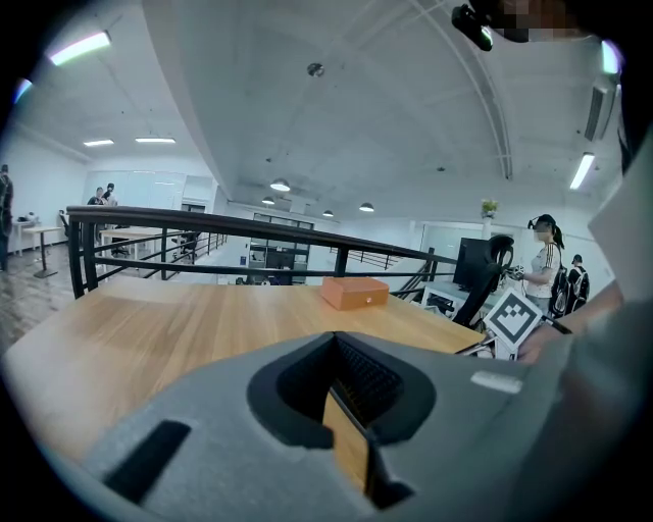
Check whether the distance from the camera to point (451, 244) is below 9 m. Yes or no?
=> yes
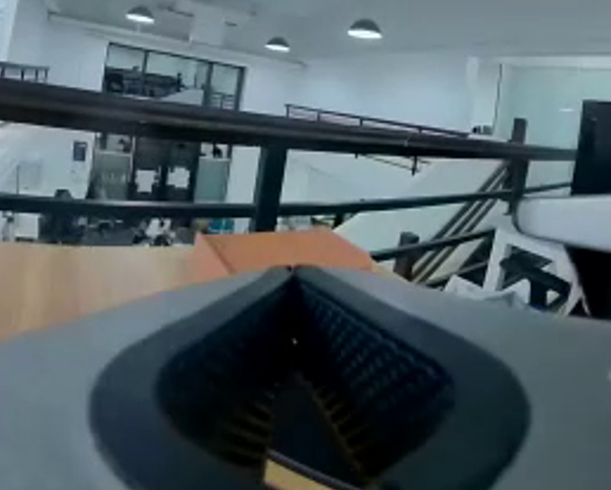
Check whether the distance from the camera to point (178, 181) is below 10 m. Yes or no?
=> yes
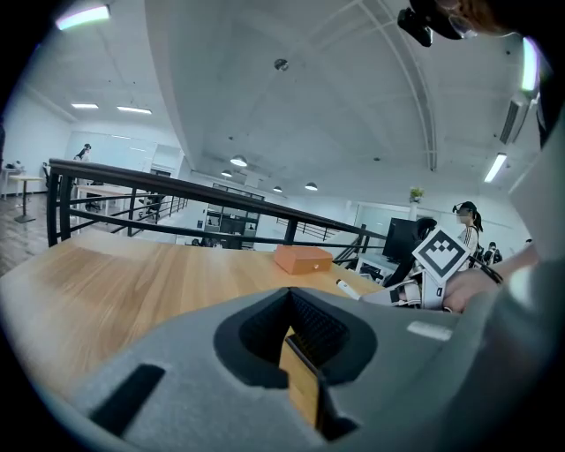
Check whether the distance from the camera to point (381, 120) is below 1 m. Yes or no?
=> no
